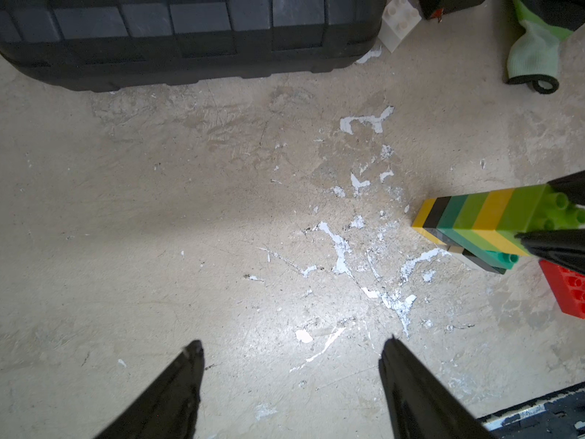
What distance is the spot at <207, 261> from the camera at?
23.2 cm.

In this image, is the spot at <327, 370> over 50 cm away from the camera? Answer yes or no.
No.

In the actual world, the spot at <327, 370> is how far from the spot at <429, 266>?
14.4 cm.

Where along the depth axis is the spot at <476, 40>, counting from the camera?
26.1 cm.

Range to the spot at <429, 266>?
25.6 cm.

